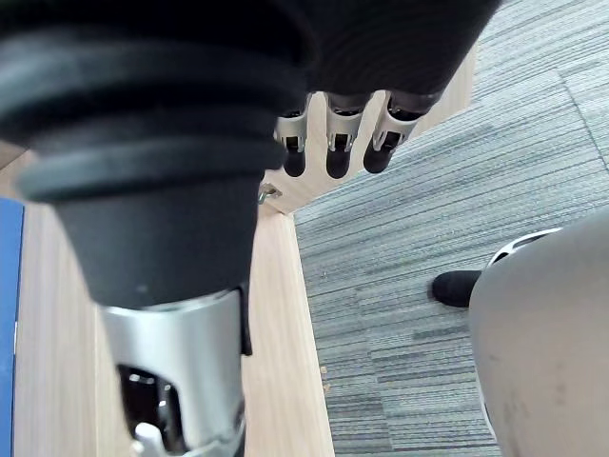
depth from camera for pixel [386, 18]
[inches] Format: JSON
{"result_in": 2.2}

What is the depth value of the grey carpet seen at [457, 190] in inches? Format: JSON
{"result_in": 23.1}

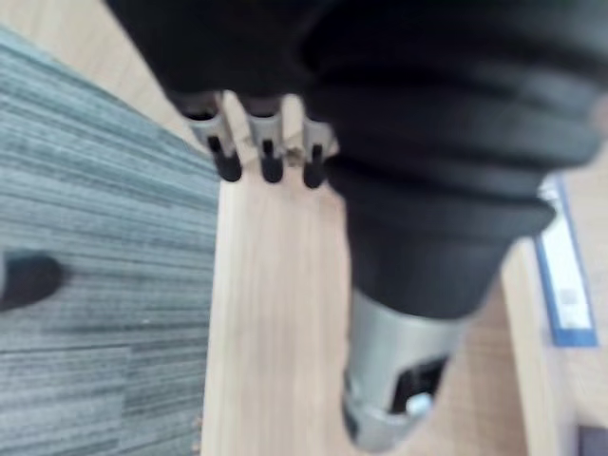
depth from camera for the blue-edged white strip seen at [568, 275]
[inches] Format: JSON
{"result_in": 11.5}

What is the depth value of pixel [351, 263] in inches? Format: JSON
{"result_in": 2.6}

